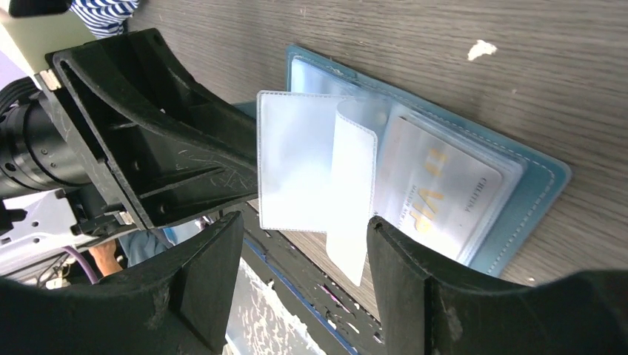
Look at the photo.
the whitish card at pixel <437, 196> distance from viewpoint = 148 mm.
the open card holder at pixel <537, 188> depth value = 118 mm.
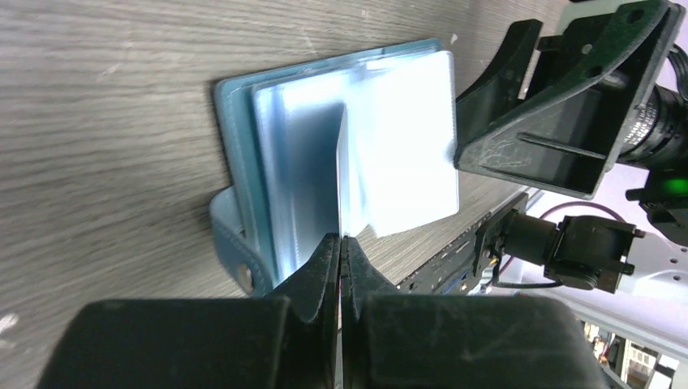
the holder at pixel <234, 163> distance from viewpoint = 134 mm.
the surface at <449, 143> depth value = 175 mm.
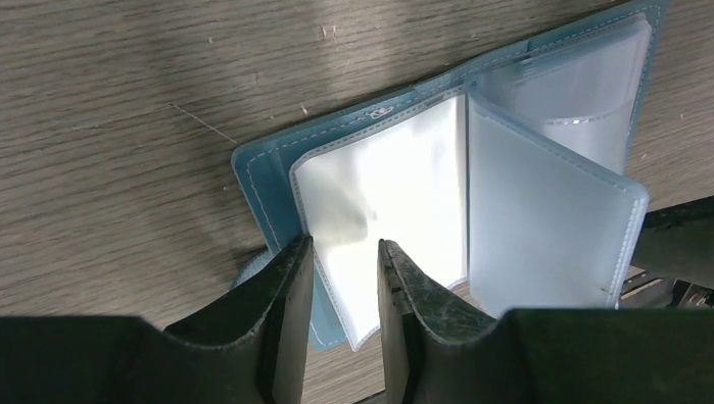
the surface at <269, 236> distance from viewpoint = 143 mm.
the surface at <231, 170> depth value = 127 mm.
